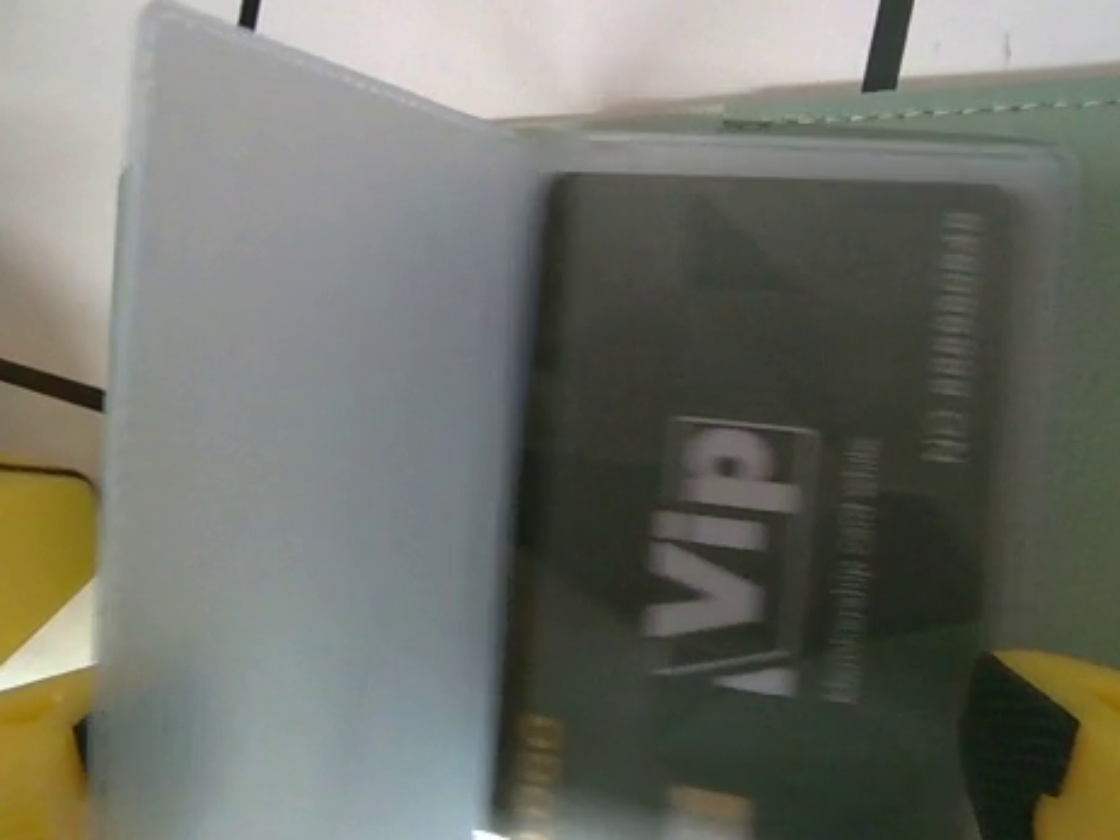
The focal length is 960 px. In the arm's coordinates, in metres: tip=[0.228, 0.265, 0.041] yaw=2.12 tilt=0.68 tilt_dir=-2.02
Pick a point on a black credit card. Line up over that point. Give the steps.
Black credit card: at (768, 541)
Where the gripper would land: (642, 662)
Offset right in the picture ≈ 0.015 m
Offset up in the picture ≈ 0.014 m
Picture right, in the arm's axes = (cos(yaw), sin(yaw)) = (cos(2.12), sin(2.12)) = (-0.522, 0.853)
Picture up, in the arm's axes = (-sin(yaw), cos(yaw)) = (-0.853, -0.522)
Move = offset right · picture right + offset up · picture up = 0.015 · (-0.522, 0.853) + 0.014 · (-0.853, -0.522) = (-0.020, 0.005) m
Goal = tip + move = (0.228, 0.265) + (-0.020, 0.005) = (0.208, 0.270) m
Length of the move = √((-0.020)² + 0.005²) = 0.021 m
Lined up already (within 0.02 m)? 0.021 ≥ 0.02, so no
